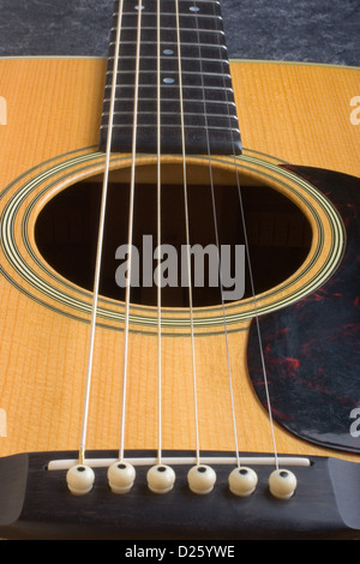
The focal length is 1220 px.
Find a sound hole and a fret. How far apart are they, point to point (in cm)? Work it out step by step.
Sound hole: at (263, 237), depth ≈ 48.4 cm
Fret: at (177, 120), depth ≈ 47.9 cm
Difference in the image plane ≈ 5.7 cm
Depth difference = 48.4 − 47.9 = 0.5 cm
Straight-line distance = √(difference in the image plane² + depth difference²) = √(5.7² + 0.5²) = 5.7 cm
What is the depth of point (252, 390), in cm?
38.1
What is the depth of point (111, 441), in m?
0.361
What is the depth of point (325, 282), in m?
0.418
